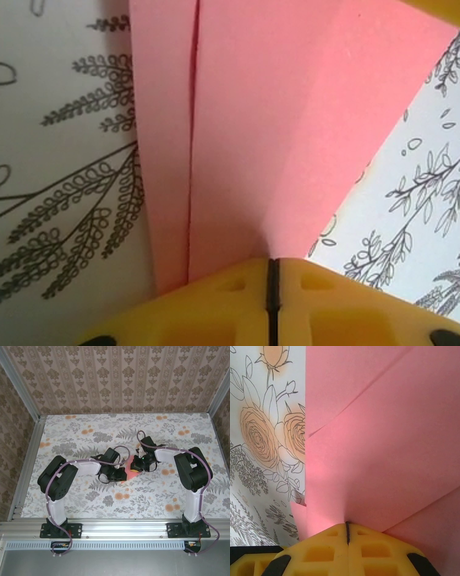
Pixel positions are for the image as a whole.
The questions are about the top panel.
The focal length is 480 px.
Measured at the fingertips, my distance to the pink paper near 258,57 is 4.5 centimetres.
